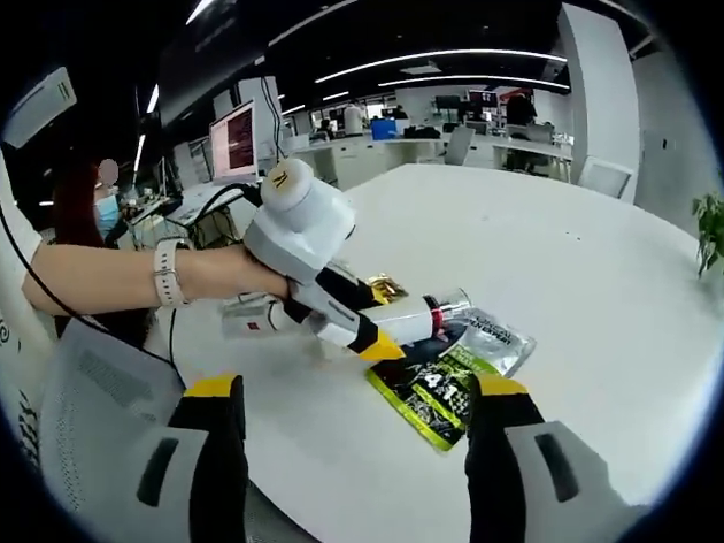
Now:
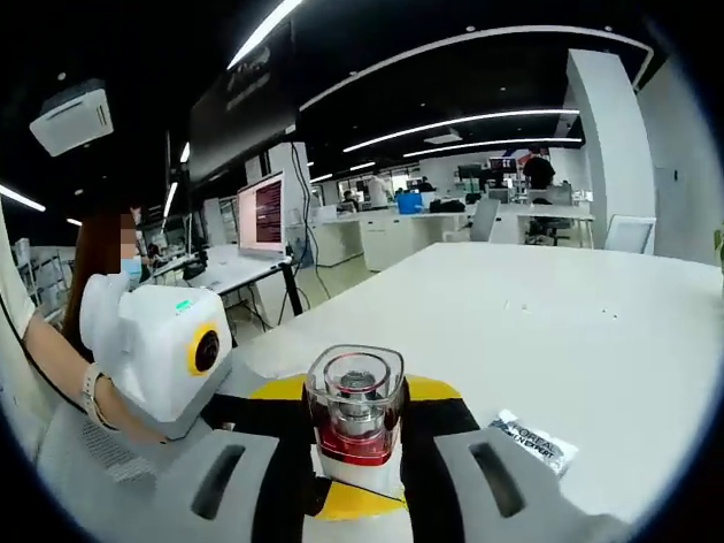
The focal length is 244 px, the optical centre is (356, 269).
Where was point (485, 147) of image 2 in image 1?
[465, 81]
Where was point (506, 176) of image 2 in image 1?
[485, 110]
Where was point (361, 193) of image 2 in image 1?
[334, 122]
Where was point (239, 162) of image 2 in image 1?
[209, 99]
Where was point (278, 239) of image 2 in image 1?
[251, 163]
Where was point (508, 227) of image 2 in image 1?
[483, 156]
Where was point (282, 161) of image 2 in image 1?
[252, 92]
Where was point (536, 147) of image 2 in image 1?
[519, 86]
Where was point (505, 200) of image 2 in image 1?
[482, 132]
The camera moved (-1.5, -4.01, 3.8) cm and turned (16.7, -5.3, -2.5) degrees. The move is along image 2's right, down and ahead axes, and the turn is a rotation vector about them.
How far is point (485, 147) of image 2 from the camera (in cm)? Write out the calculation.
Same point in image 1: (465, 81)
Lens distortion: too large to triangulate
Depth ≈ 477.5 cm
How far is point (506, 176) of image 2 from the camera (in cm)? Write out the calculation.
Same point in image 1: (485, 110)
Lens distortion: too large to triangulate
Depth ≈ 394.2 cm
